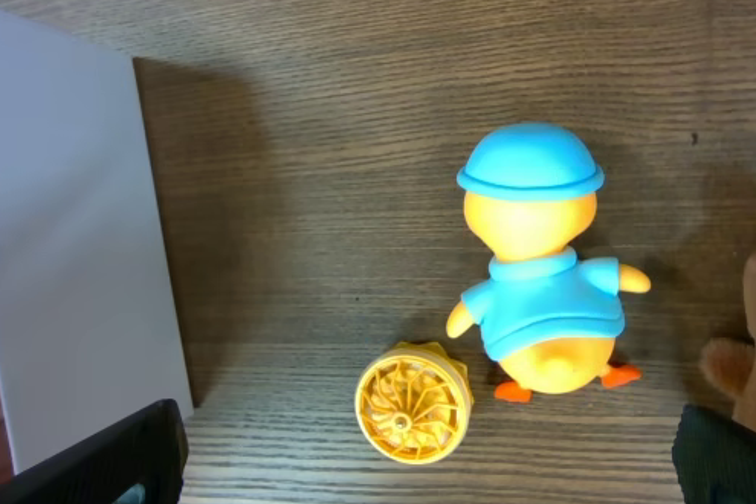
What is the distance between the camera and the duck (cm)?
~17.7 centimeters

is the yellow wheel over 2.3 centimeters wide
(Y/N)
Y

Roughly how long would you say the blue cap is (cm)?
~4.5 centimeters

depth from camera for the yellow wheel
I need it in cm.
~21.3 centimeters

